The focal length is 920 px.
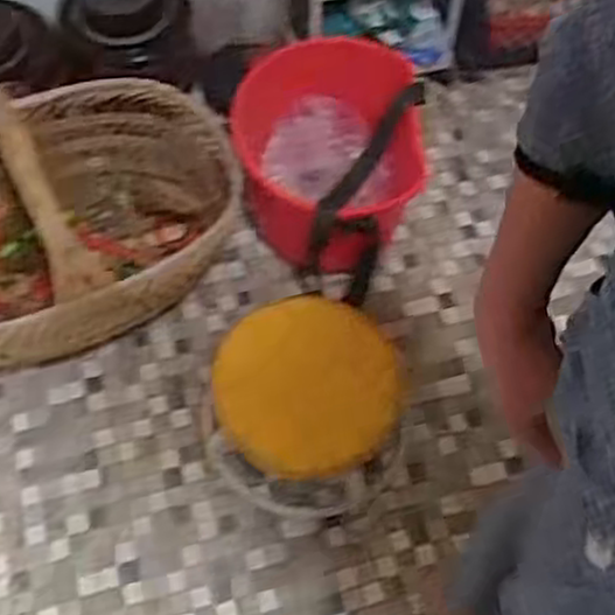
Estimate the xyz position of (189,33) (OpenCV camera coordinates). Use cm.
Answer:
(-19.1, -44.5, 147.0)

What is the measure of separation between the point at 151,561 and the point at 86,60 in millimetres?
731

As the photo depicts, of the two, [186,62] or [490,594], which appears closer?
[490,594]

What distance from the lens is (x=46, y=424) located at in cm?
136.0

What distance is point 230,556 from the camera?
4.250 feet

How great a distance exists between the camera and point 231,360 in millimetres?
1211

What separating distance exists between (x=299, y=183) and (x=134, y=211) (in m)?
0.267

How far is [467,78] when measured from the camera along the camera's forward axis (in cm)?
154.4

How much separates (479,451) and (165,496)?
18.17 inches

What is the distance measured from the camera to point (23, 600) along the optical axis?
1257 millimetres

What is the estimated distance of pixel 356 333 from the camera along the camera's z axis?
1.254 meters

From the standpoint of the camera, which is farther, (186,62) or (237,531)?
(186,62)

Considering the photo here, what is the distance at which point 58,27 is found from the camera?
4.389ft

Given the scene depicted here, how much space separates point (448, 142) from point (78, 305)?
0.708 metres

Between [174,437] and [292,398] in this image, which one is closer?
[292,398]

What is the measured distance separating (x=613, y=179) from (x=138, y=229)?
1.035 m

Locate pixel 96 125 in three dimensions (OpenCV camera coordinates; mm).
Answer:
(-327, -282, 1405)

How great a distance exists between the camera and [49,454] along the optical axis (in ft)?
4.429

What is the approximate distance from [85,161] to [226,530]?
0.614 metres

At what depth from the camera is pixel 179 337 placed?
4.599 feet

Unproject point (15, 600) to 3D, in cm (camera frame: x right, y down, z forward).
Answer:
(-39.6, 39.7, 125.7)
